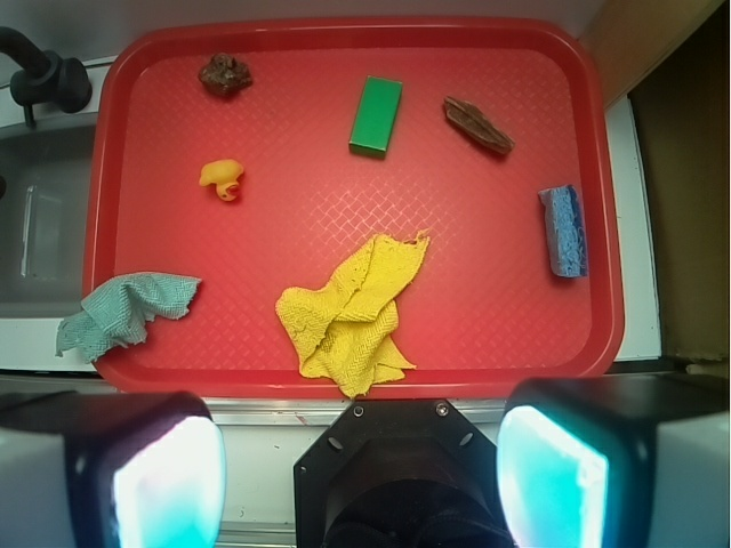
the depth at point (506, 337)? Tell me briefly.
Somewhere near 11.1 inches.
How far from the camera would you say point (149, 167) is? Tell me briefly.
Close to 12.2 inches.
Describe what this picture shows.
A red tray seen from above holds a yellow cloth, a teal cloth, a small yellow rubber duck, a green block, a blue sponge and two brown objects, with an open gripper at the bottom of the view.
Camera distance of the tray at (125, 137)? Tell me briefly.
Close to 12.3 inches.
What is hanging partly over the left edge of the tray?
A teal cloth
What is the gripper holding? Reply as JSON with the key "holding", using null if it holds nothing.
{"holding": null}
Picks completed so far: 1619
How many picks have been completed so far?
1619 picks
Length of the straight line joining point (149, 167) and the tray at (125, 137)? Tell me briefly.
1.5 inches or so.
